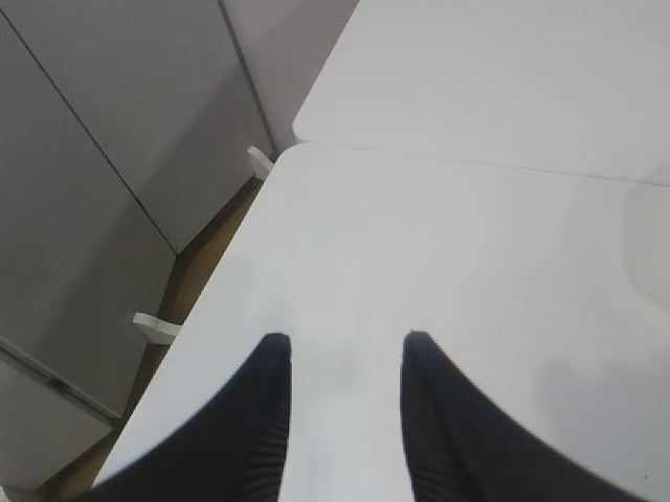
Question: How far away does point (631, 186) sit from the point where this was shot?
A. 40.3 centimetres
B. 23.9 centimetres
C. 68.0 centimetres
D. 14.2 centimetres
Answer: A

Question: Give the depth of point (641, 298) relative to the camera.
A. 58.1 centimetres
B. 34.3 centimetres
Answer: B

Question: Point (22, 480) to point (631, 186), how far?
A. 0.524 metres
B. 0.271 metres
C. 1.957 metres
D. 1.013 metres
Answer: D

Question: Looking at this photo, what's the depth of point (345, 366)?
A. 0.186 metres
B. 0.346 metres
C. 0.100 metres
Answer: B

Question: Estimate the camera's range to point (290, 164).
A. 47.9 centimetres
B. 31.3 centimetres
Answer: A

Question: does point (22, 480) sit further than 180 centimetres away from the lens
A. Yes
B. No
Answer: B

